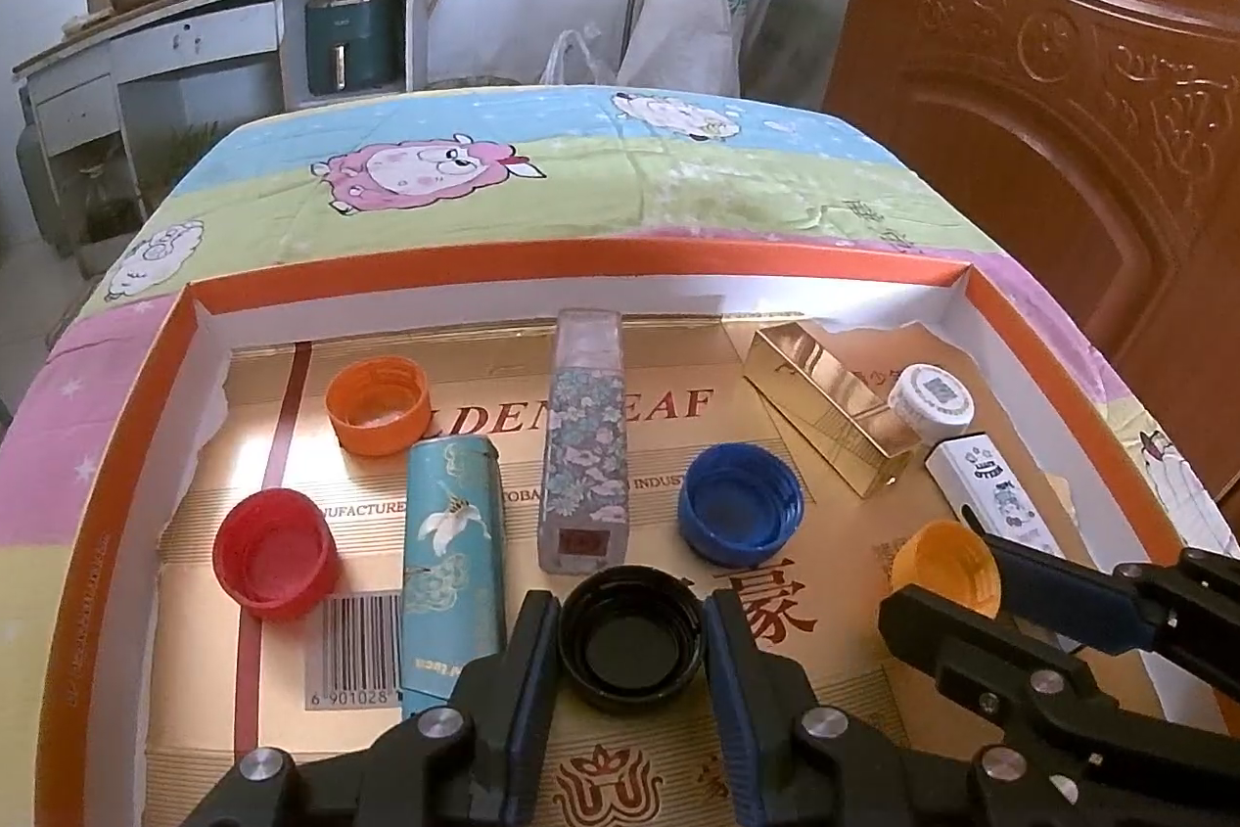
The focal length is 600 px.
[request] Which side of the image has the orange cap at pixel (377, 402) in it, right or left?
[reply] Left.
[request] If a tape measure were stretched from the blue cap at pixel (741, 500) to the orange cap at pixel (377, 402), which way would it unroll in the image, right or left?
[reply] Left.
